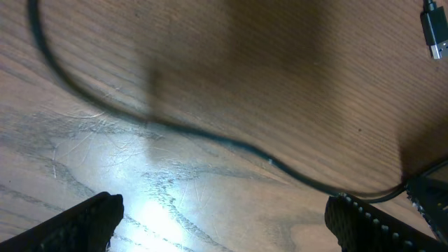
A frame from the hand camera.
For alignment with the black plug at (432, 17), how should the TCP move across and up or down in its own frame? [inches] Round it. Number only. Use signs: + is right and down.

(7, -3)

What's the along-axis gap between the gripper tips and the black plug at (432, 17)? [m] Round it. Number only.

0.13

